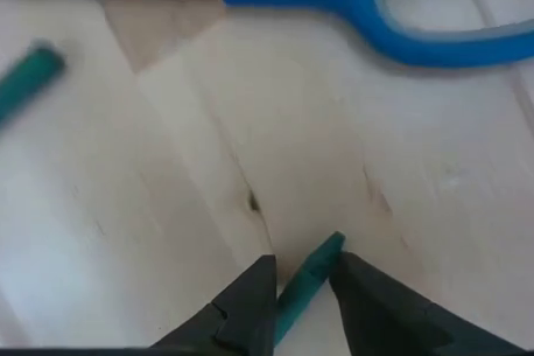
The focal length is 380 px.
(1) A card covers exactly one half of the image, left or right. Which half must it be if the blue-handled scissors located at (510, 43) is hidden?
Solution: Right
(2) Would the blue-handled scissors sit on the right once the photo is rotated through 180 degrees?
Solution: No
